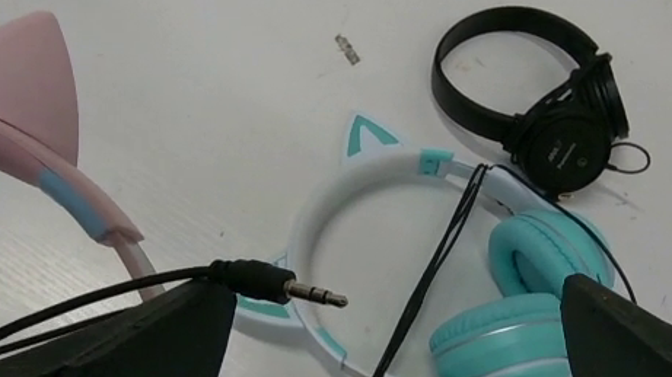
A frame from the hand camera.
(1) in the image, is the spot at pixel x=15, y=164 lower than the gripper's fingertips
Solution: No.
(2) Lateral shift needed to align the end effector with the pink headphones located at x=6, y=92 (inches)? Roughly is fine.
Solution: It's 4in to the left.
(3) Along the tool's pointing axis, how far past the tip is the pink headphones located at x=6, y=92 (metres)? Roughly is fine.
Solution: It's 0.04m.
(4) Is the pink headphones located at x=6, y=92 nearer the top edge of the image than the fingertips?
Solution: Yes.
